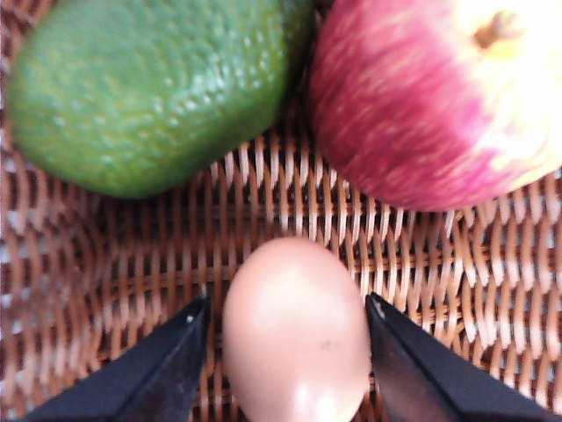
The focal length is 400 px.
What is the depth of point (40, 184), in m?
0.113
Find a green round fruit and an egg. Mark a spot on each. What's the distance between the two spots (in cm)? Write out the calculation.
Green round fruit: at (132, 92), depth: about 8.5 cm
Egg: at (297, 349), depth: about 10.3 cm
Offset across the image: about 7.0 cm
Depth offset = 10.3 - 8.5 = 1.8 cm
Distance = sqrt(offset across the image^2 + depth offset^2) = sqrt(7.0^2 + 1.8^2) = 7.2 cm
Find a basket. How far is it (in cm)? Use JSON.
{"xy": [98, 268], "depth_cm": 13.2}
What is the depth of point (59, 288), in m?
0.119
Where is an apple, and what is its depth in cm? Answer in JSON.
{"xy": [435, 94], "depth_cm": 7.8}
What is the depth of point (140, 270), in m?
0.137
